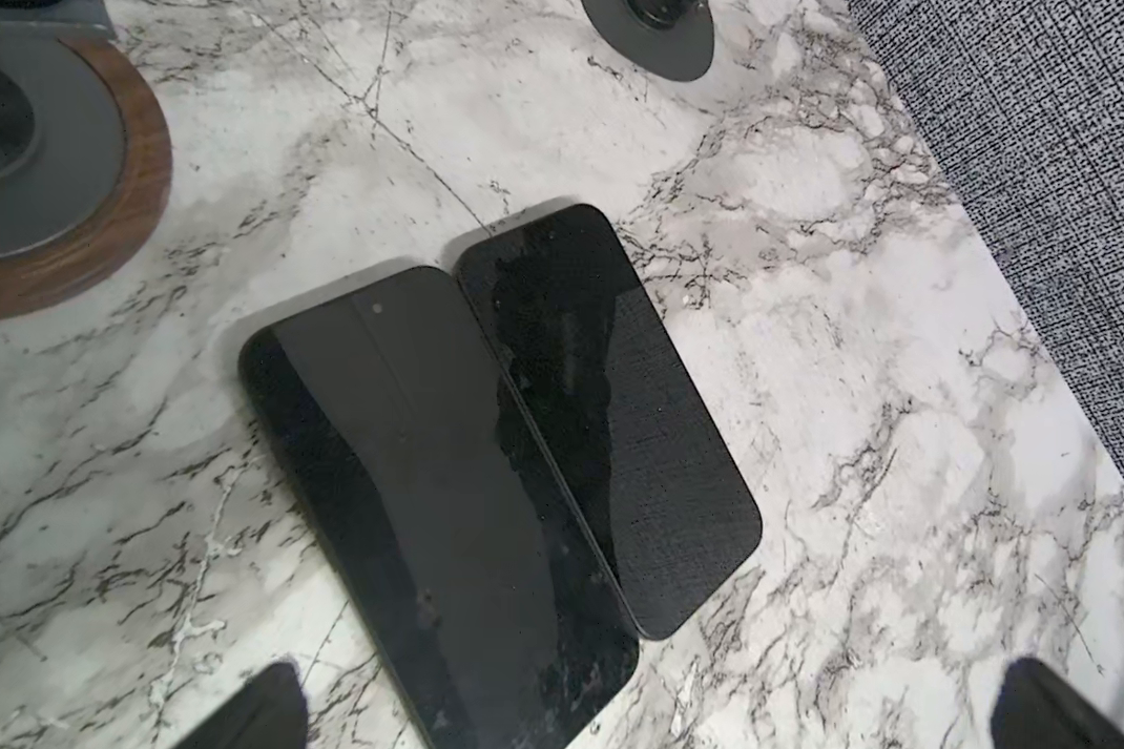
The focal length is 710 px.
is the phone @ 440,513 thinner than 5 cm across Answer: No
I need the length of the phone @ 440,513. Round it. Answer: 15 cm
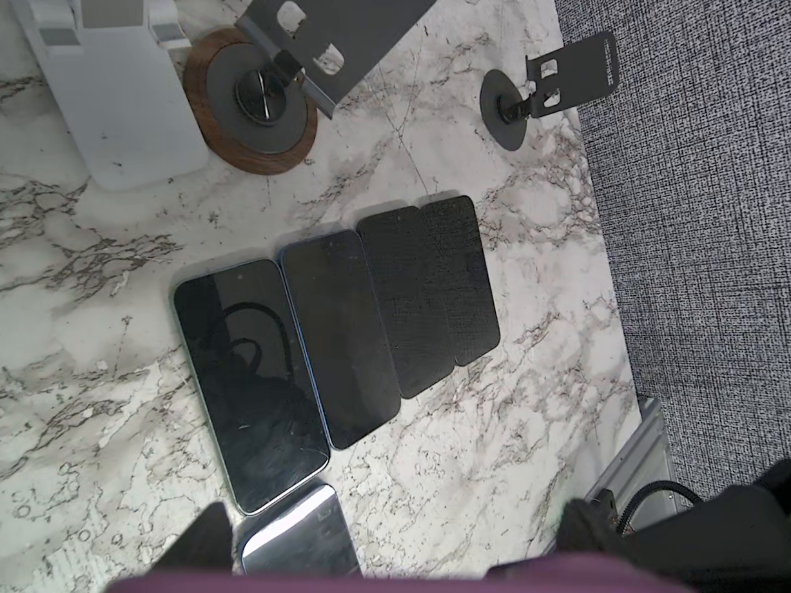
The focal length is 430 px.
is the glossy black phone @ 240,336 thinner than 5 cm across Answer: No
I need the length of the glossy black phone @ 240,336. Round it. Answer: 14 cm
